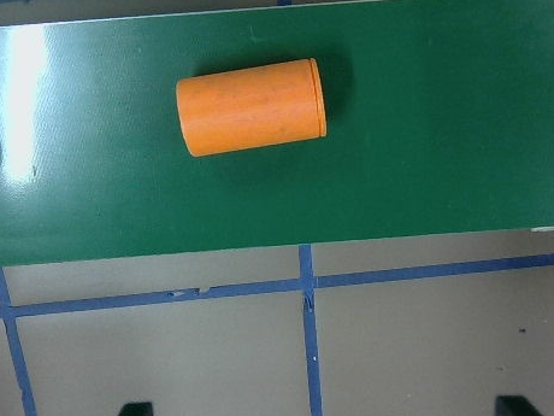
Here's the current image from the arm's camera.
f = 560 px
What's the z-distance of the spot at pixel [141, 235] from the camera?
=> 364 mm
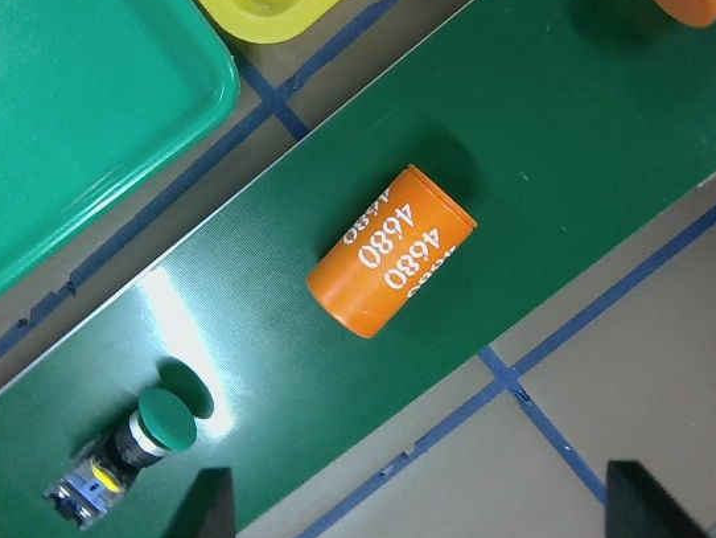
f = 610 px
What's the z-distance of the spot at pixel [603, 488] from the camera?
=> 437 mm
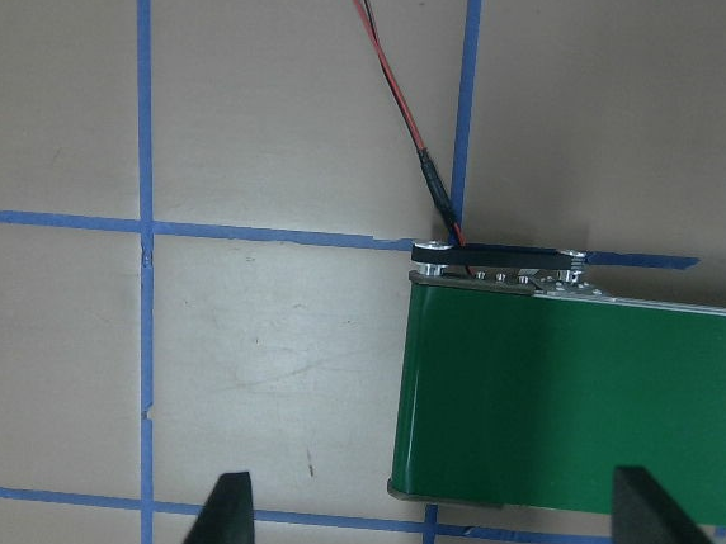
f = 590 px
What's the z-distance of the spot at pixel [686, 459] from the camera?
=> 393 mm
